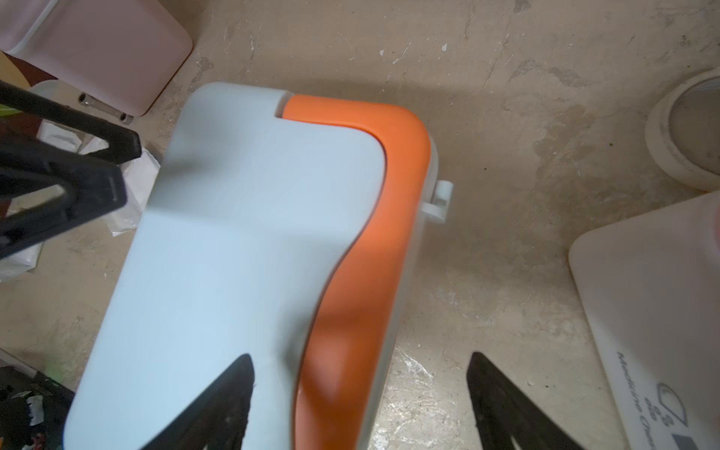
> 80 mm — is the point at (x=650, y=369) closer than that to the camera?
no
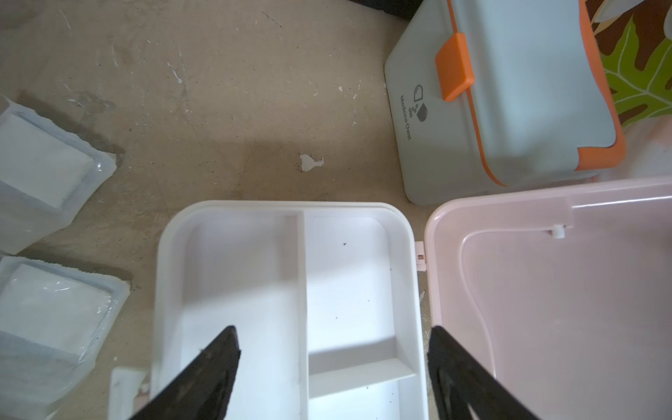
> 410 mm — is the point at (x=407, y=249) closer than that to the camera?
yes
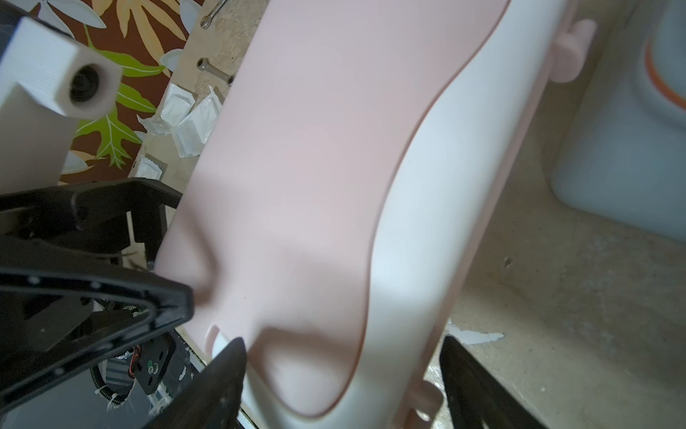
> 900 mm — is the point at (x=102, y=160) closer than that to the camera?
yes
